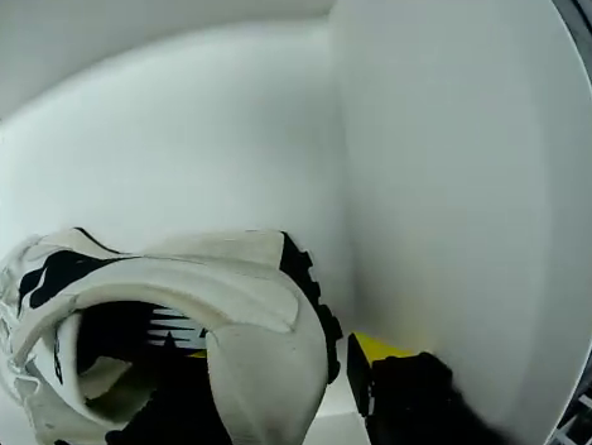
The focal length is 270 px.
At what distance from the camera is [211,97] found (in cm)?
15.2

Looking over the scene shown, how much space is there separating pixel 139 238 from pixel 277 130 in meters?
0.111

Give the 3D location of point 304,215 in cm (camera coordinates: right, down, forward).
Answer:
(0.5, -0.4, 15.6)

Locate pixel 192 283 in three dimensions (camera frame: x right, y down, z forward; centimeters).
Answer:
(-3.4, 2.0, 8.0)

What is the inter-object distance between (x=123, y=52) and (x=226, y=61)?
94 mm

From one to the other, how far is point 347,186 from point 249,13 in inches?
5.53

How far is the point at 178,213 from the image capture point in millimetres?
153

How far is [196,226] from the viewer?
0.503 ft

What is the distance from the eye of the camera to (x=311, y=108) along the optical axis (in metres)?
0.155

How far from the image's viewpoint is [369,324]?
0.140 meters

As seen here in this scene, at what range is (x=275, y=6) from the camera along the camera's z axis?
0.454ft

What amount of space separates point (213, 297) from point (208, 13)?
7.10 inches

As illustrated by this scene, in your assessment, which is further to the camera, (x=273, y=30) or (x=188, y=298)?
(x=273, y=30)

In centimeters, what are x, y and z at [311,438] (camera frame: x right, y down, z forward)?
(1.0, 15.3, 14.4)

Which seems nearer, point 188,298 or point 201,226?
point 188,298

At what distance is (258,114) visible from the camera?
0.504ft

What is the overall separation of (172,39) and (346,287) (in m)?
0.215

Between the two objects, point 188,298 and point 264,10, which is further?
point 264,10

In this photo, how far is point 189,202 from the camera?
0.153 meters

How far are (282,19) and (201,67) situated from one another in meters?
0.067

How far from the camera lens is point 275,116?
15.4 centimetres
